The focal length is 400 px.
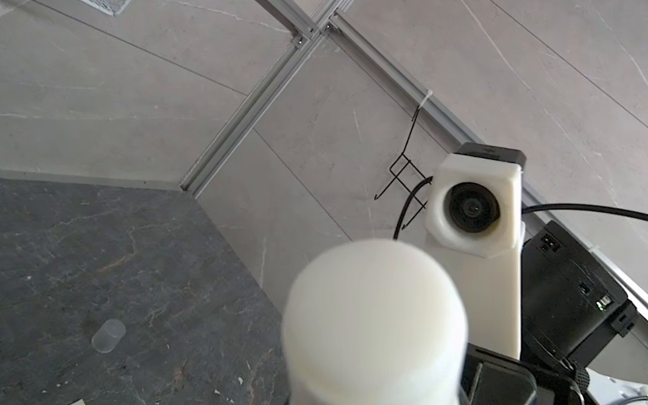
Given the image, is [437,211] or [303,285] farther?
[437,211]

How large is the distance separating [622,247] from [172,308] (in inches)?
28.03

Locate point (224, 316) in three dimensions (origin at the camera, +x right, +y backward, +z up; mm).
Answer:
(-156, -690, -170)

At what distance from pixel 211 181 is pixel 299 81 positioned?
29.5cm

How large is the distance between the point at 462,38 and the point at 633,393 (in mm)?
609

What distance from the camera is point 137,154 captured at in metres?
0.78

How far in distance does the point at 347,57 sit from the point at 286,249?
39.9 centimetres

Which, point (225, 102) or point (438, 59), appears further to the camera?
point (225, 102)

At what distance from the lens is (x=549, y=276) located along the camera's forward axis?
0.21 meters

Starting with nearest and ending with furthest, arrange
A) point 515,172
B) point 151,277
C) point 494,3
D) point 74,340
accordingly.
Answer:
point 515,172, point 74,340, point 151,277, point 494,3

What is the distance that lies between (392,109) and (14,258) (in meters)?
0.60

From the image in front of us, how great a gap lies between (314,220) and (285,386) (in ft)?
0.98

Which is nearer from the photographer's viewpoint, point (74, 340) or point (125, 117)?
point (74, 340)

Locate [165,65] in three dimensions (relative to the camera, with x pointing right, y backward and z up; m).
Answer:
(-0.253, -0.678, 0.212)

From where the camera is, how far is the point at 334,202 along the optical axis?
82.5 cm

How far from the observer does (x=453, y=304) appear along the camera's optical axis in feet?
0.17

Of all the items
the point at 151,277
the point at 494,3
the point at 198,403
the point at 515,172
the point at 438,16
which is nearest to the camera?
the point at 515,172

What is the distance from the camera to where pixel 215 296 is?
0.71 meters

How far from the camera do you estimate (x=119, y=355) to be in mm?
522

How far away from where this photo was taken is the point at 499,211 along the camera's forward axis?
0.15 meters

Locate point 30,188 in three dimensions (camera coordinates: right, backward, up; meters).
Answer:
(-0.403, -0.615, 0.022)

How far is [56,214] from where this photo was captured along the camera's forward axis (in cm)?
61.4

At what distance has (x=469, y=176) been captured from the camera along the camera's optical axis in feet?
0.48
